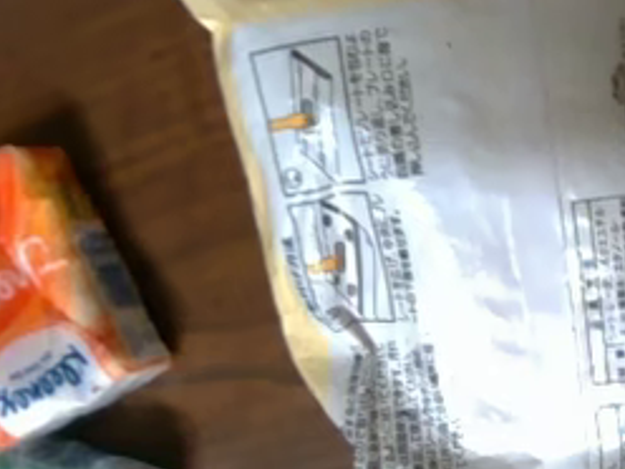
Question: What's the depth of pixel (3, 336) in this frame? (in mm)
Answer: 243 millimetres

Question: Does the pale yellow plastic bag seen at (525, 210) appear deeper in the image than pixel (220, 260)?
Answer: No

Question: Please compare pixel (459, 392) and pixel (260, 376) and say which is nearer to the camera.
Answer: Pixel (459, 392)

